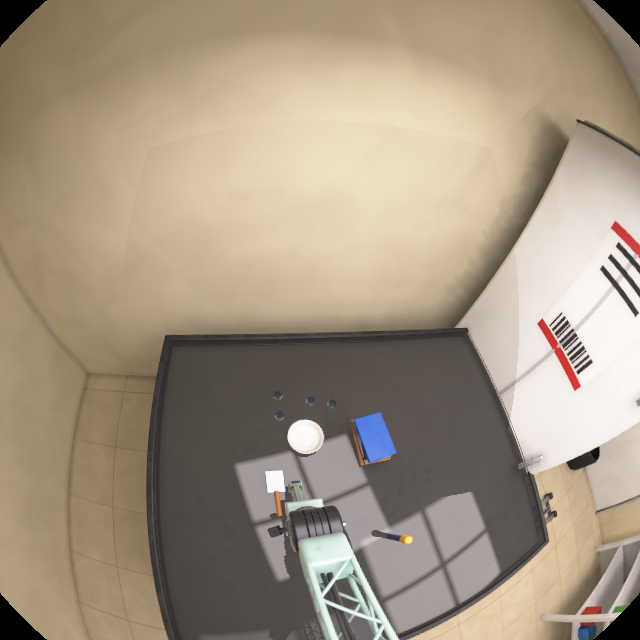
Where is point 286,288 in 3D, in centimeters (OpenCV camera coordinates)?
(-16.3, -15.3, 122.0)

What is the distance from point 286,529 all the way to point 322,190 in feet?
3.394

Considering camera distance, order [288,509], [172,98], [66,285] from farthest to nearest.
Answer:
[66,285] → [172,98] → [288,509]

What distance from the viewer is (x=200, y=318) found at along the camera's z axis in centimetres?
127.4

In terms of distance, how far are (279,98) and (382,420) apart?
45.30 inches

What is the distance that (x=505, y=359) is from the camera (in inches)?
41.21

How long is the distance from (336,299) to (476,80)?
4.088ft

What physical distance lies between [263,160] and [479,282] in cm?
144.1

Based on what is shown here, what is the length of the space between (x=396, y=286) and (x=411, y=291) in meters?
0.121

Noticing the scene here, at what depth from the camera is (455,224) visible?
1049 mm

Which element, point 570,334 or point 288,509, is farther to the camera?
point 570,334

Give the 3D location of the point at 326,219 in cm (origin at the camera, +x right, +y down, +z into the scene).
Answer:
(2.6, -40.3, 96.2)

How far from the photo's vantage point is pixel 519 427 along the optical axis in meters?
0.903

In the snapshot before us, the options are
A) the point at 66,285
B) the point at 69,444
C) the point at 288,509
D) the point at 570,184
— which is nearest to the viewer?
the point at 288,509

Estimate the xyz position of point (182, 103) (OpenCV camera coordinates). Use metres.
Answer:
(-0.431, -0.679, 0.504)

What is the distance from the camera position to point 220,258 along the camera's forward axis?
3.327 feet

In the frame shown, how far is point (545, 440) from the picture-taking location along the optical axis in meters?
0.736

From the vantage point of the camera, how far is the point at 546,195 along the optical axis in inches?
28.21

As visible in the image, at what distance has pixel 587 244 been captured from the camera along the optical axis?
56.6cm

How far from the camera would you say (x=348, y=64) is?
1.631ft

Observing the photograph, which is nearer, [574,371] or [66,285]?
[574,371]

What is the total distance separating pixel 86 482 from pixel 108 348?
103.0cm

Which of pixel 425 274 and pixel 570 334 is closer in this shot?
pixel 570 334
